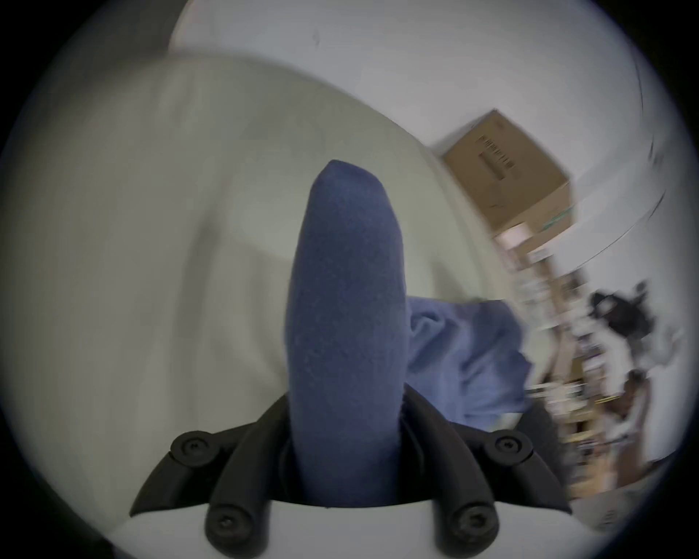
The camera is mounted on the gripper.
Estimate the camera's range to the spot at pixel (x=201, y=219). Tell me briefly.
153 millimetres.
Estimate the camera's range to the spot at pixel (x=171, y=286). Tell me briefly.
120 millimetres.
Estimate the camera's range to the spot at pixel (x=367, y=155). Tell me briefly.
379 millimetres.
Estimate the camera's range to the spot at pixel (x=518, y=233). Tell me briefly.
764 millimetres.
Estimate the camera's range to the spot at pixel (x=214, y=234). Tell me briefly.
155 millimetres.
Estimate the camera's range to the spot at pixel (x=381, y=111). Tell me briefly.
770 millimetres.
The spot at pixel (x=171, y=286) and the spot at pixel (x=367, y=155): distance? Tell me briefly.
407 millimetres or so.
